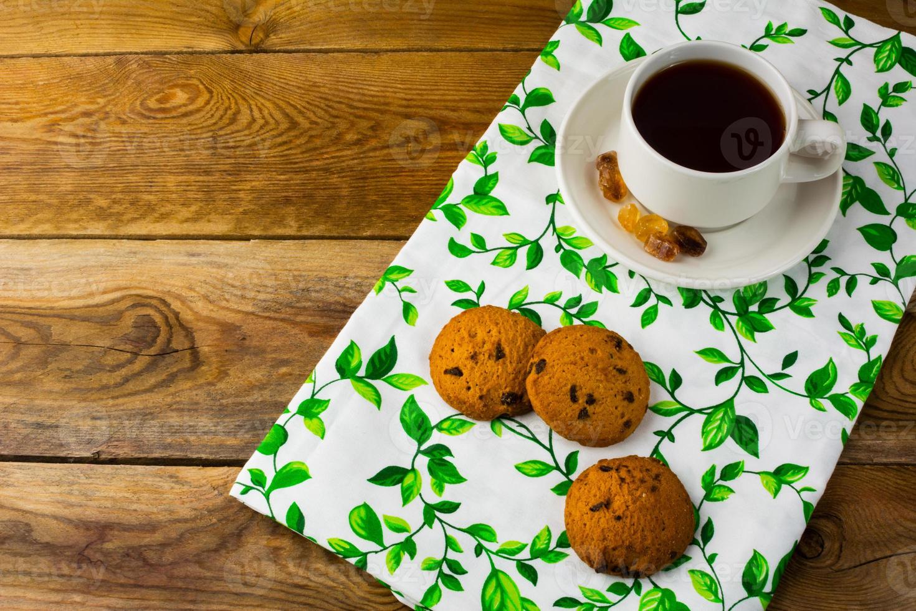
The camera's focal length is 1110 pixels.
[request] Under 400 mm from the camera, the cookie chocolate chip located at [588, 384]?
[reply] No
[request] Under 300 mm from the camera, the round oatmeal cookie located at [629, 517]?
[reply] No
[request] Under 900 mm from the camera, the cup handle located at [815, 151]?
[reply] Yes
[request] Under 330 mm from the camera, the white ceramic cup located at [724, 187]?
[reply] No
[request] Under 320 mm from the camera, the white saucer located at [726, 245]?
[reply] No
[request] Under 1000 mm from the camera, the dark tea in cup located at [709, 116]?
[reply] Yes
